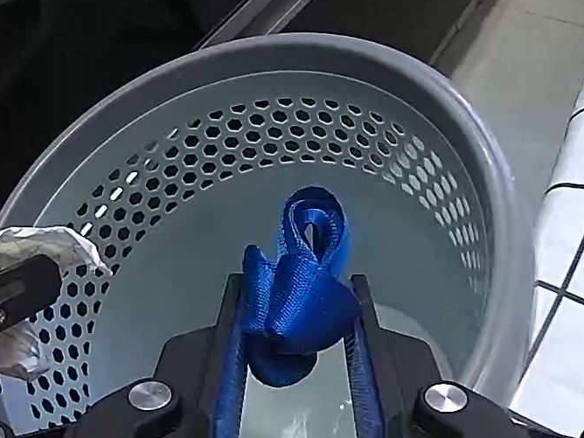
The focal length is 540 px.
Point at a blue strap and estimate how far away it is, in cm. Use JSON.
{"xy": [298, 307], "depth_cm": 10.6}
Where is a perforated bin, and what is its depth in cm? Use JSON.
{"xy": [182, 169], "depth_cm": 34.0}
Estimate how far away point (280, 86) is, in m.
0.300
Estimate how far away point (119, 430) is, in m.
0.068
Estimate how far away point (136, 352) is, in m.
0.340
